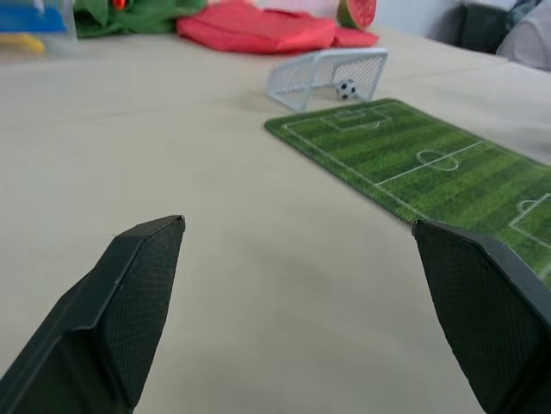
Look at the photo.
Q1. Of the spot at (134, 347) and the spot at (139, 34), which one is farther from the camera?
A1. The spot at (139, 34).

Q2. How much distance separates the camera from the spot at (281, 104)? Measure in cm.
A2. 35 cm.

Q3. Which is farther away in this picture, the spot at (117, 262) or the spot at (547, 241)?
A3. The spot at (547, 241).

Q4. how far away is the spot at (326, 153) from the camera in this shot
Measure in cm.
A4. 27 cm.

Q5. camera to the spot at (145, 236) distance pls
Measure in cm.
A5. 8 cm.

